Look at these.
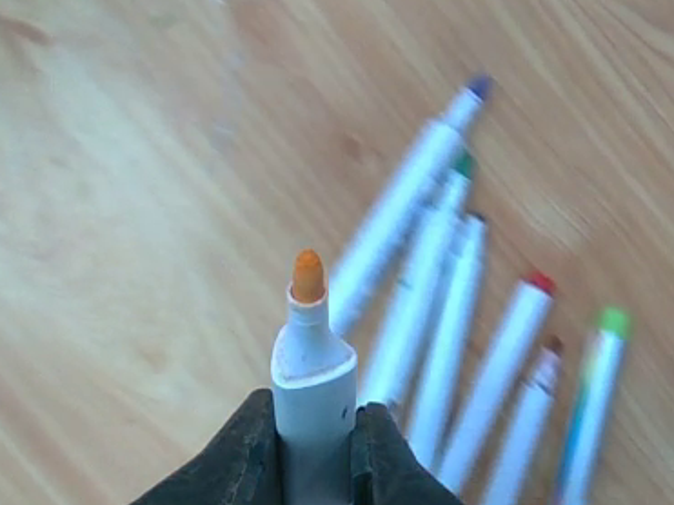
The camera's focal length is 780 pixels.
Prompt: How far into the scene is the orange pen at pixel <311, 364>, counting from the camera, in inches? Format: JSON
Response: {"estimate_in": 4.5}

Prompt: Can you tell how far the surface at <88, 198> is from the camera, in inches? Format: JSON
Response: {"estimate_in": 9.7}

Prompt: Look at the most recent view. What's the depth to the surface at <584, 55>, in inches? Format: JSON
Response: {"estimate_in": 9.7}

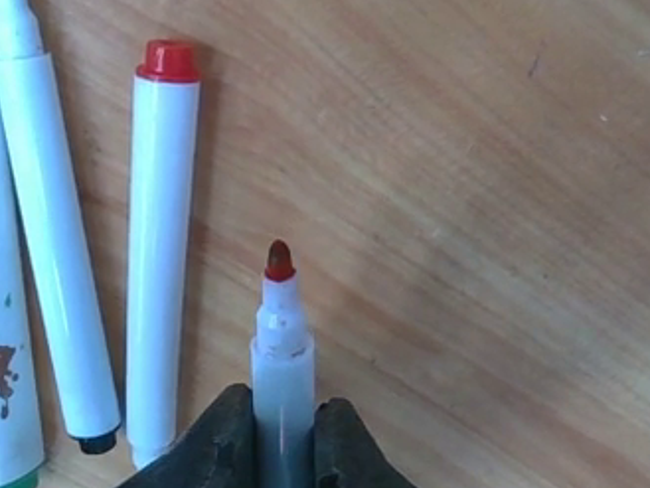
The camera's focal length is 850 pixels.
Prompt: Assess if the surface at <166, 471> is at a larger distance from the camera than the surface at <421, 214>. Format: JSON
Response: {"estimate": false}

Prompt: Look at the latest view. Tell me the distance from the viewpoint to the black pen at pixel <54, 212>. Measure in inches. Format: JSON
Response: {"estimate_in": 5.4}

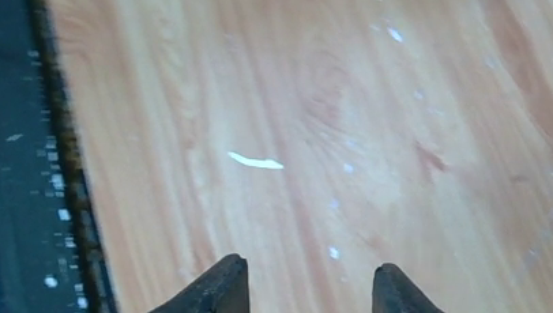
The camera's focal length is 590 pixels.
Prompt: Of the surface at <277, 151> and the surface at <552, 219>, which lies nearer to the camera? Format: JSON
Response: {"estimate": "surface at <552, 219>"}

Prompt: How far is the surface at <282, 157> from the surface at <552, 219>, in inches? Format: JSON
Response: {"estimate_in": 5.9}

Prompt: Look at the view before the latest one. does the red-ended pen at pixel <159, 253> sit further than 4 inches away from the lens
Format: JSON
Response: {"estimate": true}

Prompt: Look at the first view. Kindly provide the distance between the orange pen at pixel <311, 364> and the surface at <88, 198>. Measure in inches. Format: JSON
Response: {"estimate_in": 6.1}

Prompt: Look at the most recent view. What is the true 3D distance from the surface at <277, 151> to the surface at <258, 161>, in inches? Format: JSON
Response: {"estimate_in": 0.5}

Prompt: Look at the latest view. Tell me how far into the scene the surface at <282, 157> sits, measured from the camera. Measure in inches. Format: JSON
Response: {"estimate_in": 13.3}

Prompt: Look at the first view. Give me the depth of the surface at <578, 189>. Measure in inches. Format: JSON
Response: {"estimate_in": 9.6}

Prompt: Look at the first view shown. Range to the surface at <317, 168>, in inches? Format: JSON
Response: {"estimate_in": 9.7}

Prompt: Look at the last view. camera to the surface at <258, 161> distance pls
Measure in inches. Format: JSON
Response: {"estimate_in": 13.5}

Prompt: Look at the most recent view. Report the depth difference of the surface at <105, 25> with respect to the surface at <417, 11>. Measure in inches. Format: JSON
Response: {"estimate_in": 3.2}

